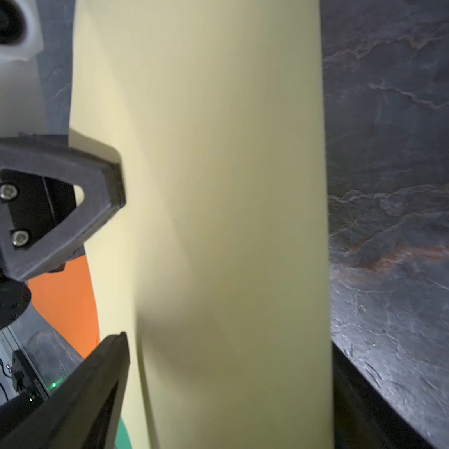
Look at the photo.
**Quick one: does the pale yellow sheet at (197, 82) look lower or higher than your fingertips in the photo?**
higher

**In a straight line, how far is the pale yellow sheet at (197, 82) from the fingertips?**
85 millimeters

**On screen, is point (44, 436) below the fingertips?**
yes

